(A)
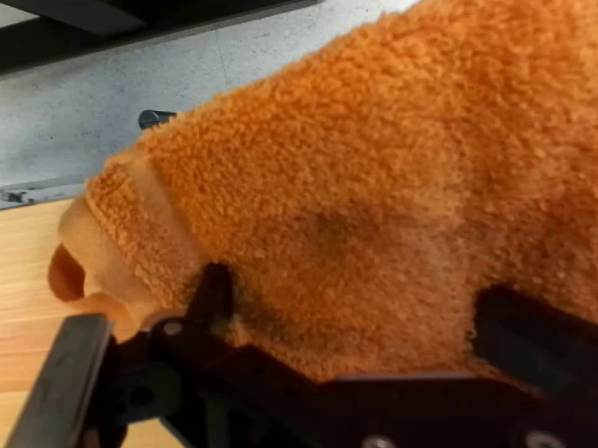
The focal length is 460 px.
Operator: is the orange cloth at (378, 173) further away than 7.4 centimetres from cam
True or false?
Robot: True.
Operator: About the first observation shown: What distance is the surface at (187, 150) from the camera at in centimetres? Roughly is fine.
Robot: 13 centimetres.
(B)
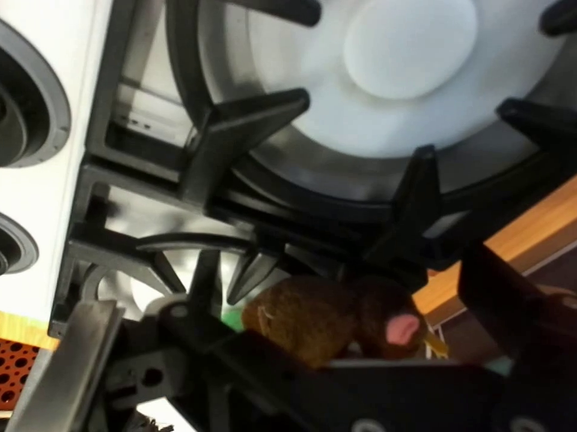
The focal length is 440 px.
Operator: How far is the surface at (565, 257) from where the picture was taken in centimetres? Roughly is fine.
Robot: 19 centimetres.
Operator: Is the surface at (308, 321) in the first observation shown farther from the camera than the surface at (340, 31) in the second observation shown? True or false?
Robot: True.
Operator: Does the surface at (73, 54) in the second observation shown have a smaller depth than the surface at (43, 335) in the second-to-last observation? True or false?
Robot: True.
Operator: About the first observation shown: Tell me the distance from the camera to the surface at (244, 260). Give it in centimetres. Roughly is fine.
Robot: 14 centimetres.
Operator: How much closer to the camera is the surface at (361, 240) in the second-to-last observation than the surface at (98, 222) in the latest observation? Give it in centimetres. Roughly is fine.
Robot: 3 centimetres.
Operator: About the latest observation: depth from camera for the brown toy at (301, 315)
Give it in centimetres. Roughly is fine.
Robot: 14 centimetres.
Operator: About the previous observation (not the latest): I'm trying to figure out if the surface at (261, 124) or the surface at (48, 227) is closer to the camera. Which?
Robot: The surface at (261, 124).
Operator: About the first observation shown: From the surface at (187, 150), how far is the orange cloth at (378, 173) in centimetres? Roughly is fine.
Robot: 5 centimetres.
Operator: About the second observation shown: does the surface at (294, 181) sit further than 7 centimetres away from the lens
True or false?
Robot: True.
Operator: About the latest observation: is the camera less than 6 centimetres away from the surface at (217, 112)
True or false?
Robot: False.
